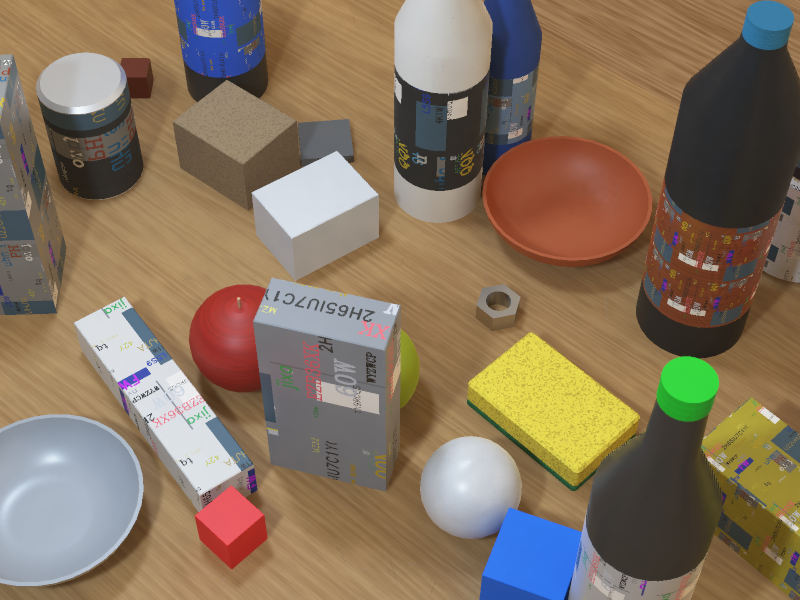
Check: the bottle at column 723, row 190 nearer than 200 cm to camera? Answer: Yes.
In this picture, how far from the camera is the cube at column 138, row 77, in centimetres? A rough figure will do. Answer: Roughly 128 cm.
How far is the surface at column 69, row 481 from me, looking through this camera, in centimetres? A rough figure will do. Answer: 104 cm or so.
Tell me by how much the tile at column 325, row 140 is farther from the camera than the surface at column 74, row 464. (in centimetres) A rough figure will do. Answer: About 21 cm.
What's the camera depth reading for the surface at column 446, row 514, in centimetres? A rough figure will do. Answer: The depth is 97 cm.
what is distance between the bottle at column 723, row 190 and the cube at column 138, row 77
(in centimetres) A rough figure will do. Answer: Best guess: 57 cm.
